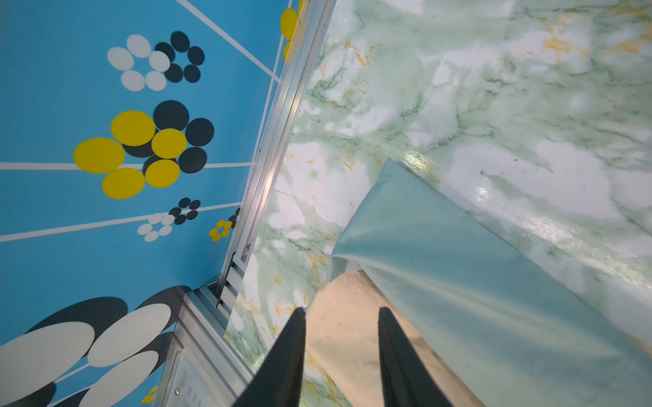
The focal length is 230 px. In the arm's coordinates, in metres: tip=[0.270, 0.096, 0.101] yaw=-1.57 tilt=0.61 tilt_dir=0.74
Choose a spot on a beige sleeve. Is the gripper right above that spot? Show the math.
Beige sleeve: at (344, 337)
Going straight down, the gripper lands at: (372, 274)
Offset right in the image: about -0.024 m
Offset up in the image: about -0.051 m
Image right, in the arm's axes = (cos(yaw), sin(yaw)) = (cos(-1.57), sin(-1.57)) = (0.001, -1.000)
Image up, in the arm's axes = (-sin(yaw), cos(yaw)) = (1.000, 0.001)
Move = offset right * image right + offset up * image up = -0.024 * (0.001, -1.000) + (-0.051) * (1.000, 0.001) = (-0.051, 0.024) m
New position = tip + move = (0.270, 0.096) + (-0.051, 0.024) = (0.219, 0.120) m
Distance to move = sqrt((-0.051)^2 + 0.024^2) = 0.056 m
Lined up (within 0.02 m)? 0.056 >= 0.02, so no
